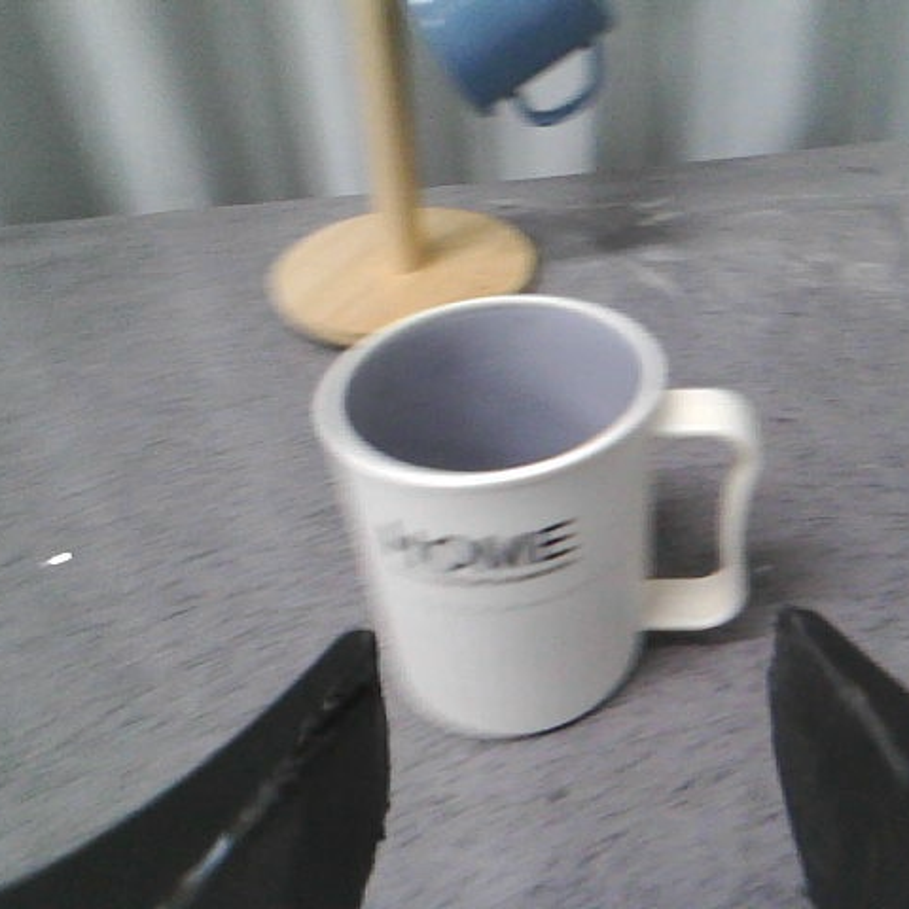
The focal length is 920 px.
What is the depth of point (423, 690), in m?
0.25
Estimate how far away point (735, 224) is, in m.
0.51
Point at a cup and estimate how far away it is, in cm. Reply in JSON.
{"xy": [487, 427], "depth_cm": 26.7}
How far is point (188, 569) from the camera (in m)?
0.32
